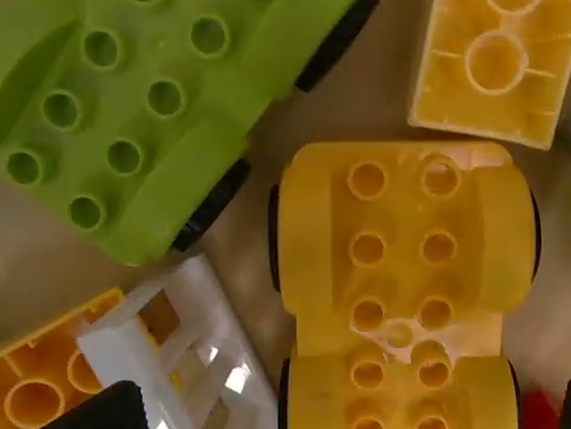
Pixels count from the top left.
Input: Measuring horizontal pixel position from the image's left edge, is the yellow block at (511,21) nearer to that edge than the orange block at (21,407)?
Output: no
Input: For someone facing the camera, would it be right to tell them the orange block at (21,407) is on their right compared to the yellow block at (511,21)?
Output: yes
